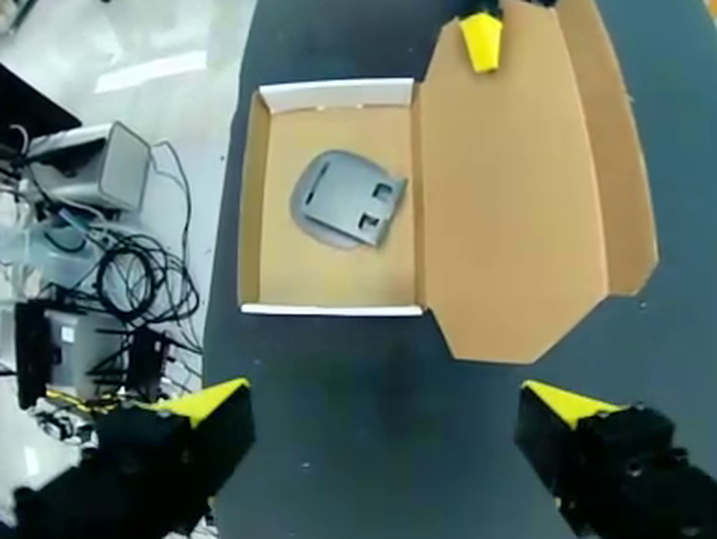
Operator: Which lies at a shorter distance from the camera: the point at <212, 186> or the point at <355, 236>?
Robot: The point at <355, 236>.
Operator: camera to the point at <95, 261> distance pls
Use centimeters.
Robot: 101.0 cm.
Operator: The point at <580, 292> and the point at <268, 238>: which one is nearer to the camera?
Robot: The point at <580, 292>.
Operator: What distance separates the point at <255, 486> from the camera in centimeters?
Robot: 32.0 cm.
